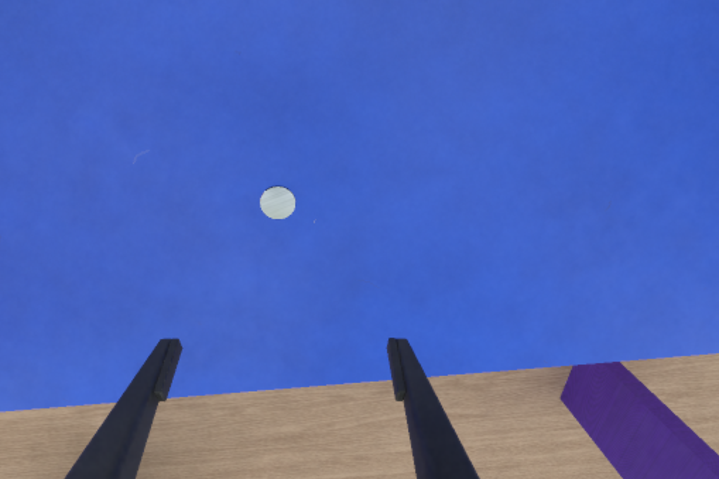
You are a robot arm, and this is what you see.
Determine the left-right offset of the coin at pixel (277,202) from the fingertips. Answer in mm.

11 millimeters left

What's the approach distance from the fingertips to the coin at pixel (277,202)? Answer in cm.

10.4 centimeters

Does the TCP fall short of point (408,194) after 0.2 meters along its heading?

no

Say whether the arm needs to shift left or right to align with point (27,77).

left

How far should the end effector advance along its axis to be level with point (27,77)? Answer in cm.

11.1 centimeters

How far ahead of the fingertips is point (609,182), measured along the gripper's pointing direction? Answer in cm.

12.3 centimeters

